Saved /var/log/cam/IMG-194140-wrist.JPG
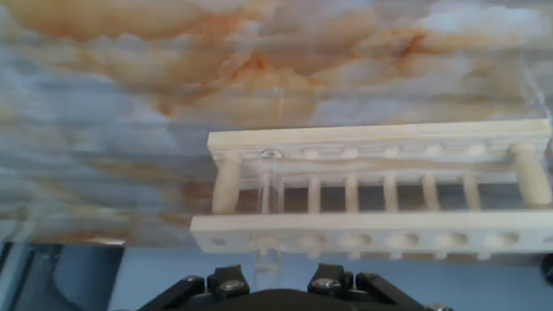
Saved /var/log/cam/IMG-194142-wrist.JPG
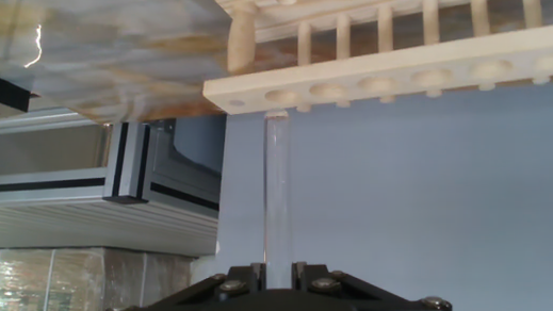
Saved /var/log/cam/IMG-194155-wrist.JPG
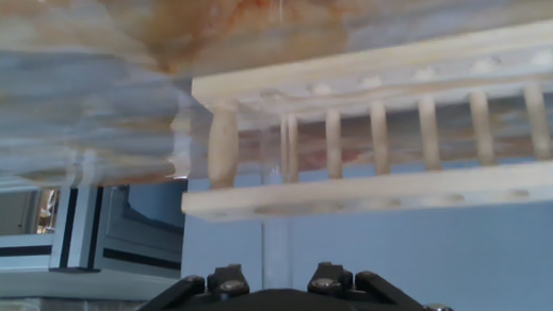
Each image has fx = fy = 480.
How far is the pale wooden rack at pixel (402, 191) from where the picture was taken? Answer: Roughly 231 millimetres.
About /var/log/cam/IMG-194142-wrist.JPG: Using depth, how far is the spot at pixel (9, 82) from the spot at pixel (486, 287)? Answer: Estimated: 573 millimetres.
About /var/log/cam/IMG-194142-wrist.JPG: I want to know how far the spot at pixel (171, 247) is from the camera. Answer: It's roughly 1560 millimetres from the lens.
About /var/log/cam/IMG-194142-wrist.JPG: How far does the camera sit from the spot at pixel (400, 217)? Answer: Somewhere near 620 millimetres.
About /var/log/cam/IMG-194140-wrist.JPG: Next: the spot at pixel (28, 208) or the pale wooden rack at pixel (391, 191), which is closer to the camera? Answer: The pale wooden rack at pixel (391, 191) is nearer.
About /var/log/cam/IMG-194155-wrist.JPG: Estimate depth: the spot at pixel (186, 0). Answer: Close to 223 millimetres.
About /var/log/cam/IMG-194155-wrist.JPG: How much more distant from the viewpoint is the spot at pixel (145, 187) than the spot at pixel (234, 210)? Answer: The gap is 499 millimetres.
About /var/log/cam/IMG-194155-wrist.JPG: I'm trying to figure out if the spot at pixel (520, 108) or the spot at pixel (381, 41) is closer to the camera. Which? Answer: That's the spot at pixel (381, 41).
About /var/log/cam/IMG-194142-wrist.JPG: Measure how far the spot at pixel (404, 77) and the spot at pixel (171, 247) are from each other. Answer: Somewhere around 1406 millimetres.
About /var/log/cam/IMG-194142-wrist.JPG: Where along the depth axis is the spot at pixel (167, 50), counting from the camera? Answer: It's about 419 millimetres away.
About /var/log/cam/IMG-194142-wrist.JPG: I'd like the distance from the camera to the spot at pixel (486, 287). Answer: The spot at pixel (486, 287) sits about 567 millimetres away.
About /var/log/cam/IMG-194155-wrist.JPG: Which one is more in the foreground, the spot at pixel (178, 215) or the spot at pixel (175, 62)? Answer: The spot at pixel (175, 62) is closer.
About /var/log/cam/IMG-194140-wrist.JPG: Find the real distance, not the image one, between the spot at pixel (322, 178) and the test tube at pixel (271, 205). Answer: Close to 49 millimetres.
